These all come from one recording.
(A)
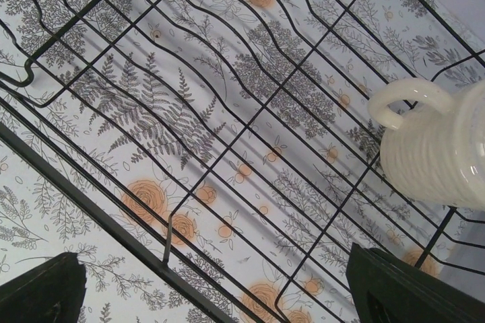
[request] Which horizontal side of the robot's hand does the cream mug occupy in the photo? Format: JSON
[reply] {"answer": "right"}
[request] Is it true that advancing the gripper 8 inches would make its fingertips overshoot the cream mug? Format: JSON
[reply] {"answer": true}
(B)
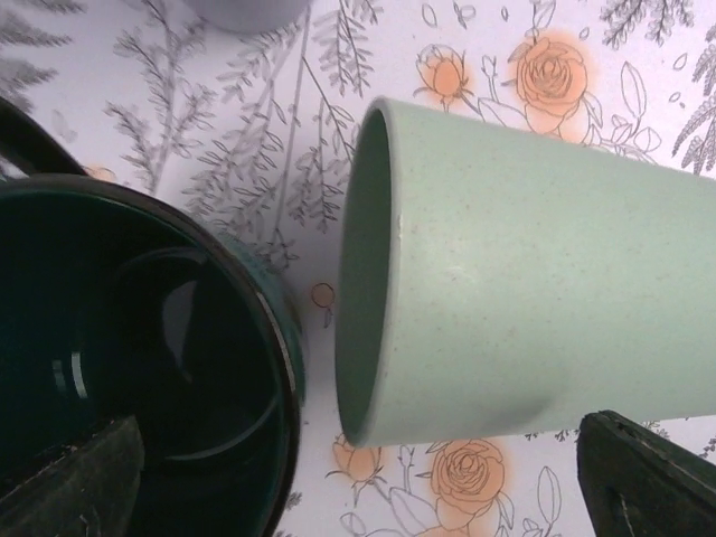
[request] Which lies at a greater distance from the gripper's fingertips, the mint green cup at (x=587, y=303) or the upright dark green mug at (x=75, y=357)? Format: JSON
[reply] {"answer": "upright dark green mug"}
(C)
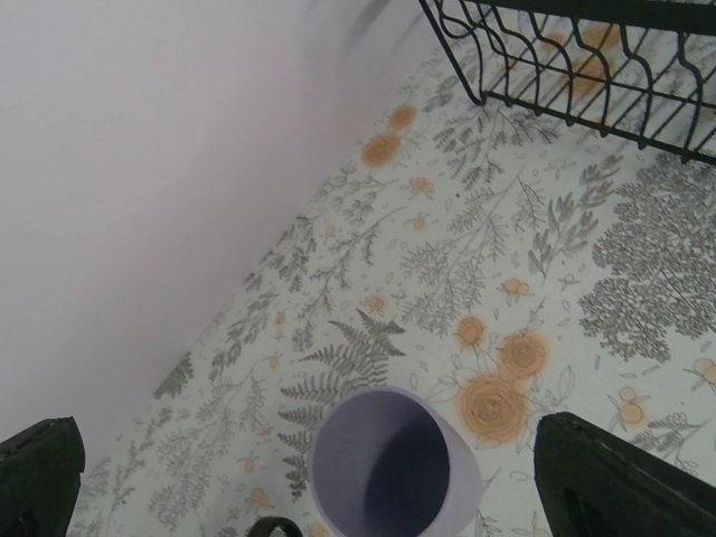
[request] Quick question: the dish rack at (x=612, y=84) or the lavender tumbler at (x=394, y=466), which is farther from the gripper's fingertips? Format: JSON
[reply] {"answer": "dish rack"}
